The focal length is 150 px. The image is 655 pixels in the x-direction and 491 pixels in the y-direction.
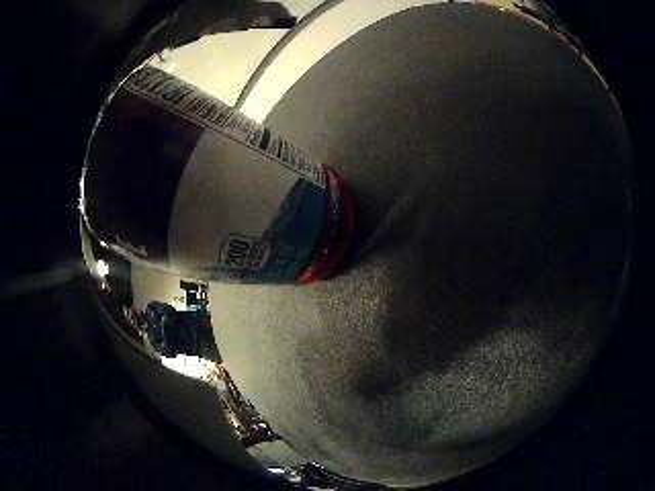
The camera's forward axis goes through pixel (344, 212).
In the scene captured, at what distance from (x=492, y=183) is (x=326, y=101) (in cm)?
21.1

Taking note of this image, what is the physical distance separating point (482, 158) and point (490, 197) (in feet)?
0.066

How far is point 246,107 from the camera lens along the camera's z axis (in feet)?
1.718

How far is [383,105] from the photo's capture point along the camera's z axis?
0.113 metres

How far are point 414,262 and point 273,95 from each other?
0.747 metres

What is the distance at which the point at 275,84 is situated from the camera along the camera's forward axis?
466mm

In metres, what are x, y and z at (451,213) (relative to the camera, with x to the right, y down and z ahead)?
(0.042, 0.003, 0.063)

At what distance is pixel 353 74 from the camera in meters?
0.173

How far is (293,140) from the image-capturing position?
0.656 ft

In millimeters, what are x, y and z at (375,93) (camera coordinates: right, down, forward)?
(18, -106, 125)

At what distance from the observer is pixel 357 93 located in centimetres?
14.4

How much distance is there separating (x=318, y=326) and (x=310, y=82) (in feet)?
1.464

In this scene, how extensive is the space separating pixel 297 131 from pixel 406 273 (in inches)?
8.67

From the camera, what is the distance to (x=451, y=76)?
0.082 metres

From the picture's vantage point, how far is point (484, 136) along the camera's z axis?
0.200ft

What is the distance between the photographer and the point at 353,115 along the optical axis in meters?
0.133

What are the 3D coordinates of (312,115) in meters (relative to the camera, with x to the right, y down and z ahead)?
(-0.061, -0.126, 0.194)
